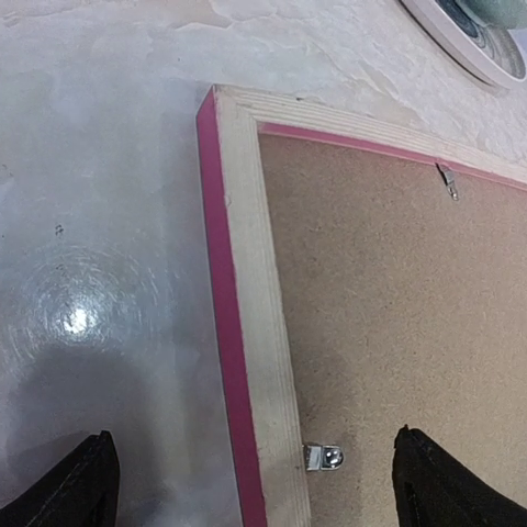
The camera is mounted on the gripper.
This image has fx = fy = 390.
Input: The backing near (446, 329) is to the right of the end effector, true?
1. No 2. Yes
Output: 2.
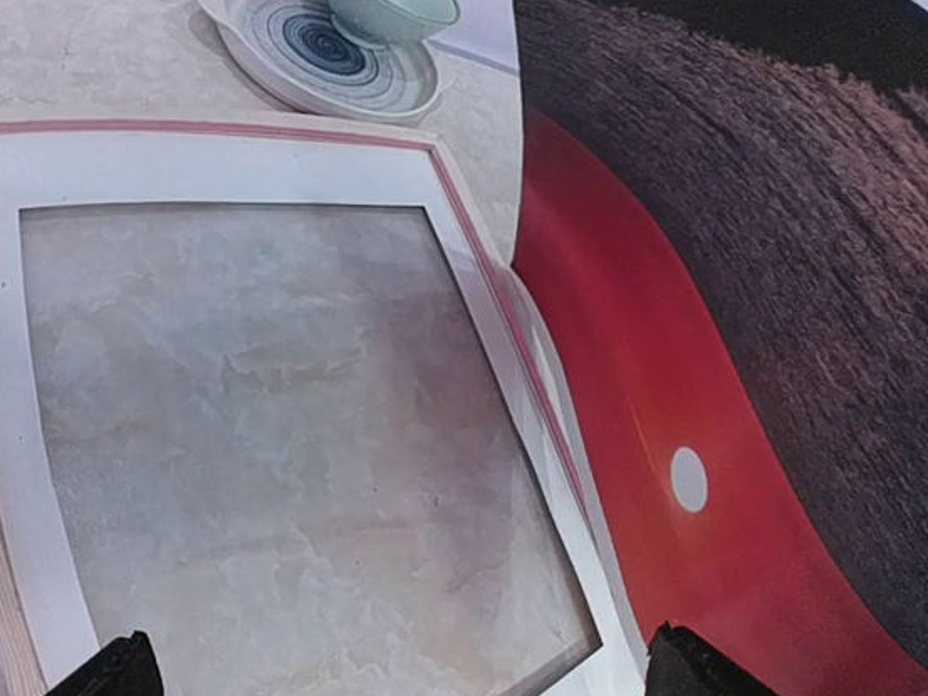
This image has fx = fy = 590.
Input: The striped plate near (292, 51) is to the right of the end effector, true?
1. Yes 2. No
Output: 2.
